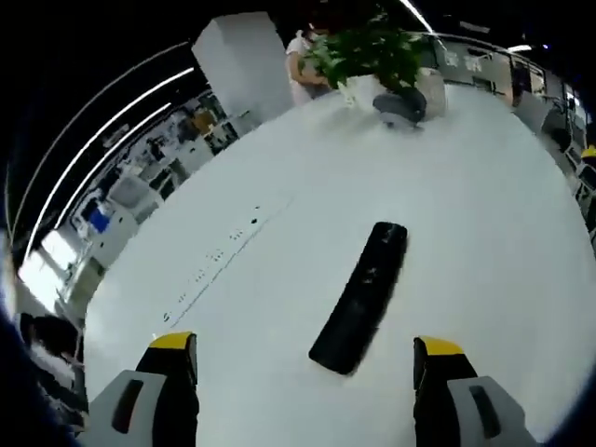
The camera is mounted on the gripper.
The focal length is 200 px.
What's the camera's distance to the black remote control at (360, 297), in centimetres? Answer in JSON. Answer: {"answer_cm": 16.5}
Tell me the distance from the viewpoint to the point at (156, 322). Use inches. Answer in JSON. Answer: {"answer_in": 9.2}
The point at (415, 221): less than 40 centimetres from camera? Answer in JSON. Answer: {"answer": true}
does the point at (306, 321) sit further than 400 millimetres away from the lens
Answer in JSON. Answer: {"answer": false}
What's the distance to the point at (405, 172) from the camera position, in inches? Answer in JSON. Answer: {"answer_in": 10.7}
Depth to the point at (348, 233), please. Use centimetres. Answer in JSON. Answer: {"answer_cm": 23.3}
